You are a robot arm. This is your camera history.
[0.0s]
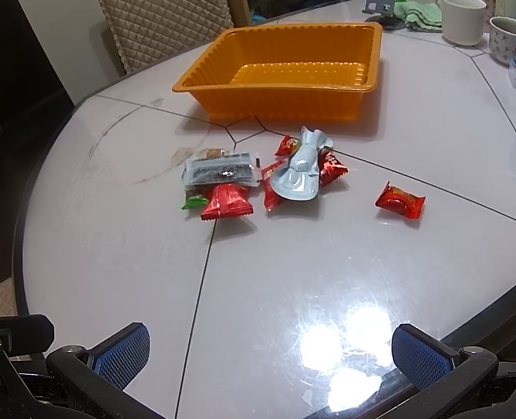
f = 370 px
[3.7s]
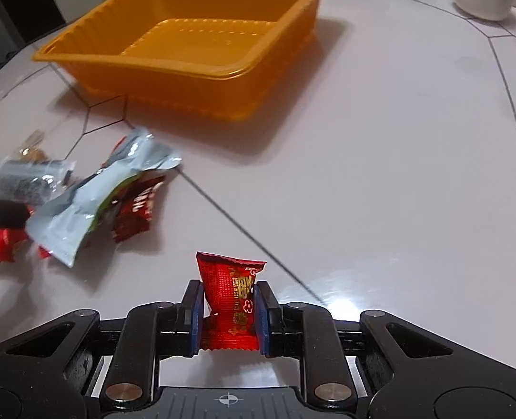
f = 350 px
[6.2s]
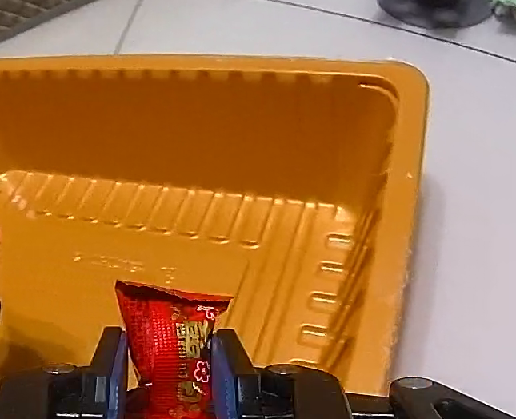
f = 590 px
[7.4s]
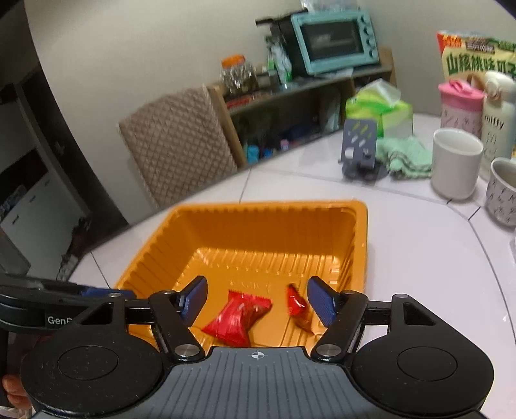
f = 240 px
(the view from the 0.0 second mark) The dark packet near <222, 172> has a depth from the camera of 41.1 cm.
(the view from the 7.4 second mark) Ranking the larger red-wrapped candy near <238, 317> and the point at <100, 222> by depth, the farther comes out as the point at <100, 222>.
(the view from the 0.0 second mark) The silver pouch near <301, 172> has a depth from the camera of 38.5 cm.
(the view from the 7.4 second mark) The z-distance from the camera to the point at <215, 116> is 95.3 cm.
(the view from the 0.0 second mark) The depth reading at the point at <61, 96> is 261.6 cm.
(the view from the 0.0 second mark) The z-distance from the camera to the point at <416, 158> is 40.5 cm.
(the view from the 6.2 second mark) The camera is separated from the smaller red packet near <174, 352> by 13.7 cm.
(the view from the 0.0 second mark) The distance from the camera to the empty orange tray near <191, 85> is 51.6 cm.
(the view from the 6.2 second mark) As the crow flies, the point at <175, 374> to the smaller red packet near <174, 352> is 0.6 cm.
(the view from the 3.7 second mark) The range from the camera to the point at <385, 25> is 33.2 cm.
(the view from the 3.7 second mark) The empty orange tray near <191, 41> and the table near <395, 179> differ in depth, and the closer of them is the table.
